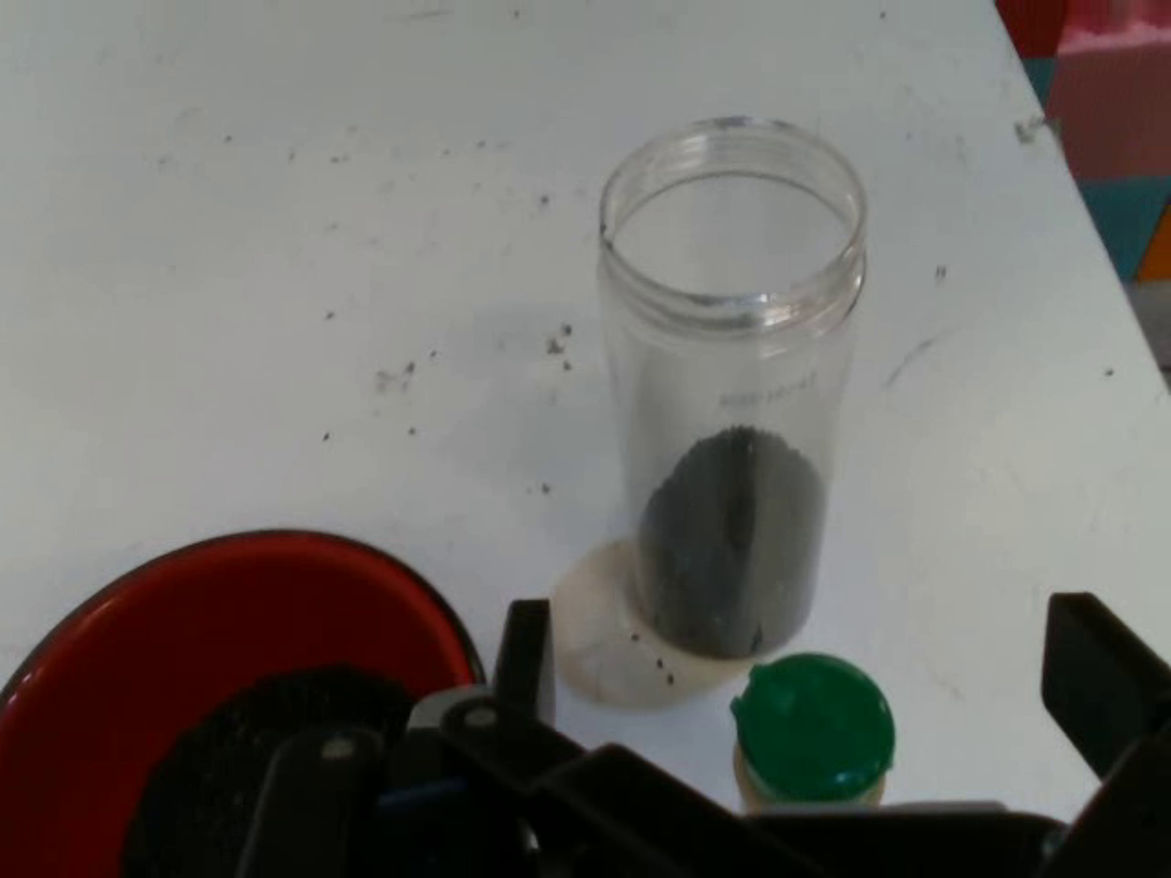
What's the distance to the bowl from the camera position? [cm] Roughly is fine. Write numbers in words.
Thirty-six centimetres
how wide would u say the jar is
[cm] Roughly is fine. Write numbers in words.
Six centimetres
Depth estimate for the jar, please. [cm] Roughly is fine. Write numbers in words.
Twenty-seven centimetres
